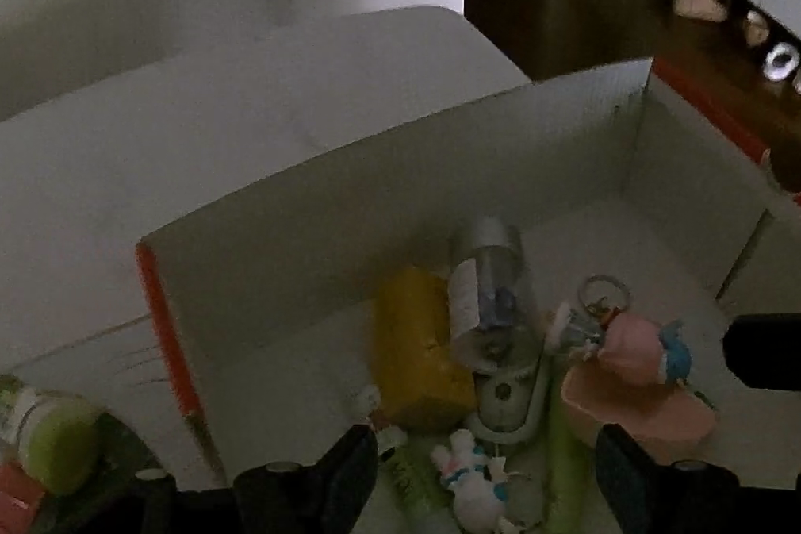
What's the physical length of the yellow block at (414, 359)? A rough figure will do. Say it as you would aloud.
eight centimetres
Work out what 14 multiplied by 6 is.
14 multiplied by 6 is 84.
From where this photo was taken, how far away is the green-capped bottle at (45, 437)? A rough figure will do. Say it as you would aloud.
twenty-three centimetres
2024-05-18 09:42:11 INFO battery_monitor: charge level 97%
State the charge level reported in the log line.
The log line reports a charge level of 97%.
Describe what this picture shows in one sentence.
A dim view from above shows an open white cardboard box with red edges holding small items such as a yellow block, a clear bottle and little figures, with dark gripper parts at the edge of the frame.
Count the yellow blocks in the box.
Just one.
